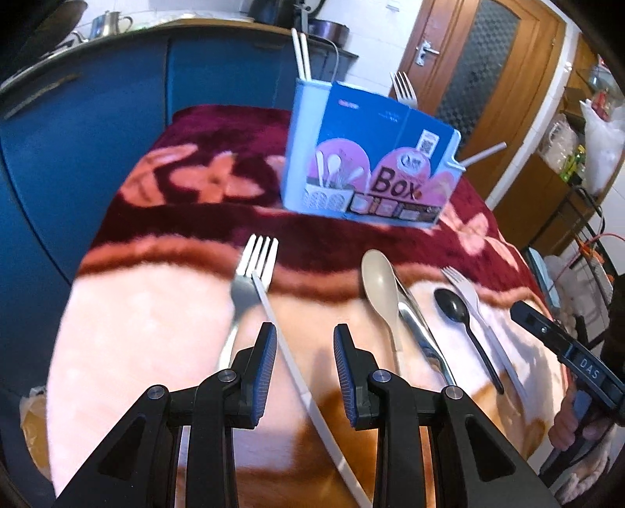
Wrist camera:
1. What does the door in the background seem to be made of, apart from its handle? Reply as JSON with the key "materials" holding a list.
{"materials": ["wood", "glass"]}
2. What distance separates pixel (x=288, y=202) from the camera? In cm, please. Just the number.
21.9
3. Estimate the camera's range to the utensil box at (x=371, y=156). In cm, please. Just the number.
17.8
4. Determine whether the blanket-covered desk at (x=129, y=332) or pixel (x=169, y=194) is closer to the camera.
blanket-covered desk at (x=129, y=332)
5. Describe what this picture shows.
A robotic or hand-held gripper faces a blanket-covered surface in a kitchen, with forks, spoons and other utensils lying in front of a box that holds more of them.
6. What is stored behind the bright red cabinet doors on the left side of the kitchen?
The cabinets on the left are blue, not red, and they're closed, so their contents can't be seen.
